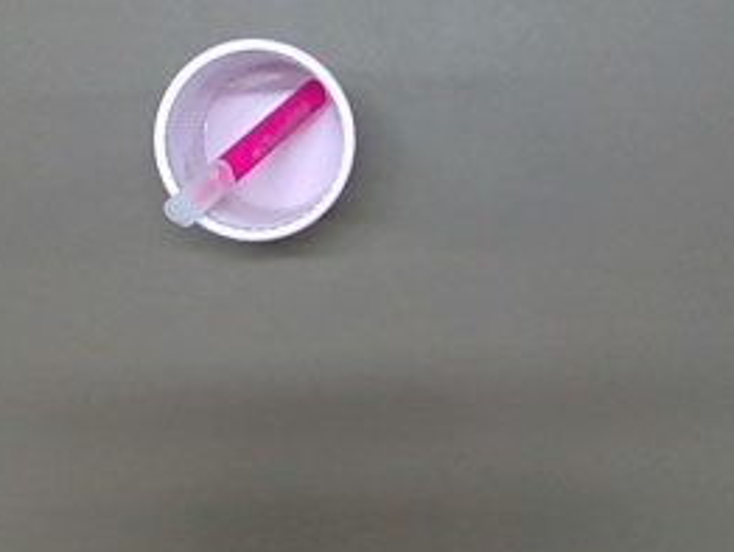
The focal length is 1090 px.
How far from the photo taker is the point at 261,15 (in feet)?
1.819

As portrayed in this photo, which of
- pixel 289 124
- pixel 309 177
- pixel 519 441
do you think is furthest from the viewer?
pixel 519 441

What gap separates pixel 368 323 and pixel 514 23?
0.173m

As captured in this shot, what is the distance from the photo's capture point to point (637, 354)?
0.580 m

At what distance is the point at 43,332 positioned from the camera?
0.581 m

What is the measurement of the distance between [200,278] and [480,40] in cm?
19.2

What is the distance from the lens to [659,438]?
23.09 inches

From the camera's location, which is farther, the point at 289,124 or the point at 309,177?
the point at 309,177

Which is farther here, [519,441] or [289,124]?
[519,441]

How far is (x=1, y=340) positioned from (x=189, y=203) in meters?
0.173

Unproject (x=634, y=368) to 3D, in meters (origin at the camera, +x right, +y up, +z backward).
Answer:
(0.139, -0.047, -0.581)

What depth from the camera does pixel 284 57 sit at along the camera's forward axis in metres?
0.476

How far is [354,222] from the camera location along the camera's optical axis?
1.873 feet

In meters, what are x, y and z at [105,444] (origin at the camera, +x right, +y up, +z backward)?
(-0.142, -0.090, -0.589)

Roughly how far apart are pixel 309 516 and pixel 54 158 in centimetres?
23.5

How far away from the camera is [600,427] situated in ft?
1.922

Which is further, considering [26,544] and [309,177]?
[26,544]

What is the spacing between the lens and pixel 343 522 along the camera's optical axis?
59.5cm

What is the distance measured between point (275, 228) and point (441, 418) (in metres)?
0.157

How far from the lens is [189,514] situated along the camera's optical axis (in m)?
0.594

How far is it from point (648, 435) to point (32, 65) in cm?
37.9

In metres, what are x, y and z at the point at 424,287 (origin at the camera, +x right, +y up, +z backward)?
(0.029, -0.005, -0.576)

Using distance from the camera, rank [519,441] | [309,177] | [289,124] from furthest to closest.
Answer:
[519,441], [309,177], [289,124]
